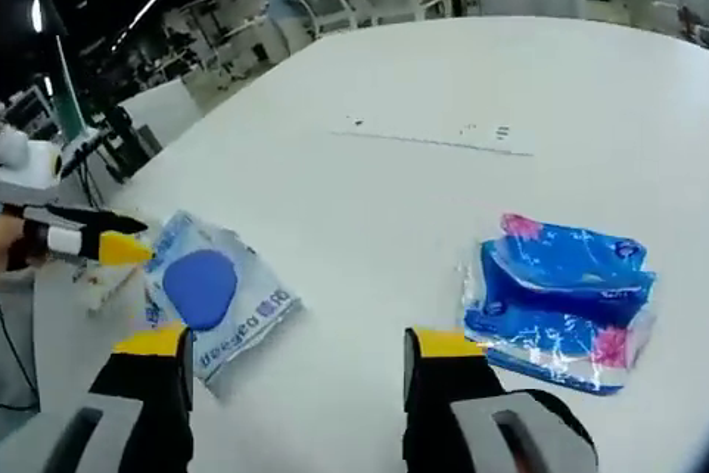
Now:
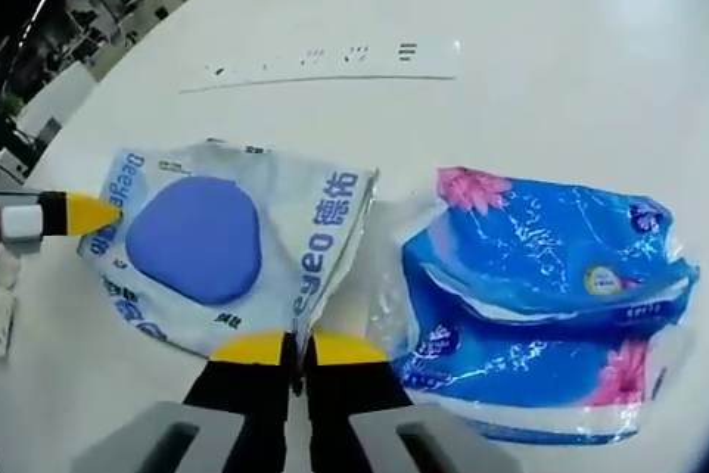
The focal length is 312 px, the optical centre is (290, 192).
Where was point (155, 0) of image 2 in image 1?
[253, 36]
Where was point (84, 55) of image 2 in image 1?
[176, 73]
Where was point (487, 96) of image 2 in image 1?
[540, 174]
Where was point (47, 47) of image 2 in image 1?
[139, 58]
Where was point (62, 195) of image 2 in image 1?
moved
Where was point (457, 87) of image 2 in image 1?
[522, 166]
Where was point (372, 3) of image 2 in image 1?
[469, 91]
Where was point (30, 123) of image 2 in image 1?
hidden
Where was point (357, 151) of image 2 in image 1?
[455, 199]
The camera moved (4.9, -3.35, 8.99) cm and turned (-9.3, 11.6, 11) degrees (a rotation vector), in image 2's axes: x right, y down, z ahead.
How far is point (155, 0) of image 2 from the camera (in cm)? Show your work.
Match in image 1: (253, 36)
Lens distortion: too large to triangulate
Depth by eye ~ 363.5 cm
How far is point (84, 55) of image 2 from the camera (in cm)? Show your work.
Match in image 1: (176, 73)
Lens distortion: too large to triangulate
Depth by eye ~ 379.6 cm
